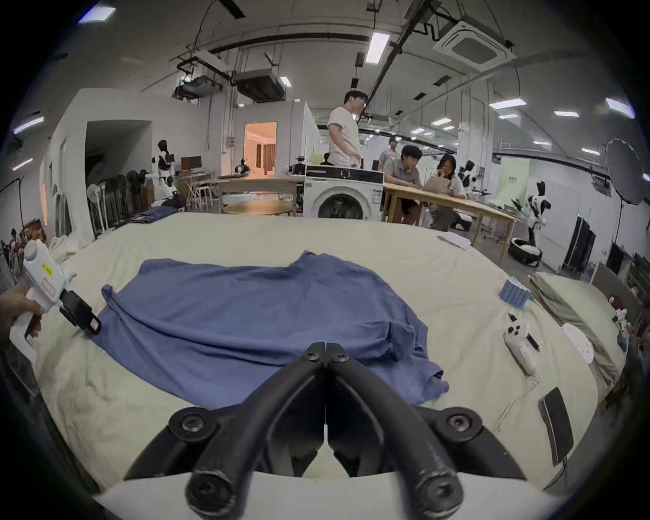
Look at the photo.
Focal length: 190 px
> Measure how much further back point [281, 227] is relative to point [448, 311]. No need to be exact.
43cm
> Please tell me the depth of point [280, 181] as seen from the camera. No need to be exact.
142cm
> Point [332, 131] — depth? No need to be exact.
158cm
> From the camera, how far is point [401, 297]? No need to be exact.
40cm
